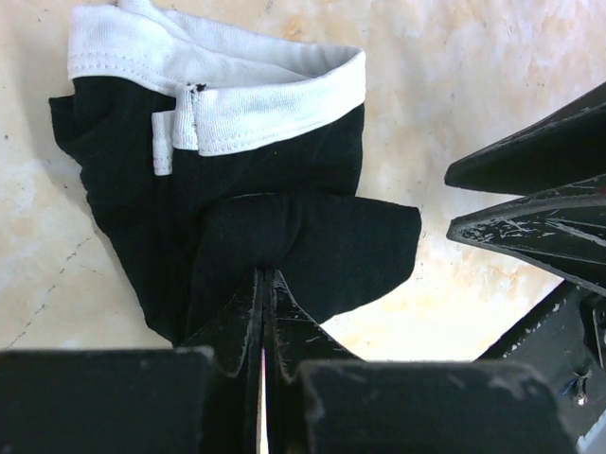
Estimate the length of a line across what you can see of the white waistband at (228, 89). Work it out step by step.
Actual size: about 8.7 cm
Edge pixels: (69, 54), (341, 115)
Size in pixels = sqrt((341 - 69)^2 + (115 - 54)^2) = 279 px
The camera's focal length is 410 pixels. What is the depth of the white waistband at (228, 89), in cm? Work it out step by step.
Distance = focal length * actual size / size in pixels = 410 * 8.7 / 279 = 12.8 cm
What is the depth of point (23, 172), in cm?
12.9
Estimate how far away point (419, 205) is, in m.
0.22
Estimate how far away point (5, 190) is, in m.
0.13
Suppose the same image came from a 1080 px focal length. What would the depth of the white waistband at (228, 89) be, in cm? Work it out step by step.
Distance = focal length * actual size / size in pixels = 1080 * 8.7 / 279 = 33.7 cm
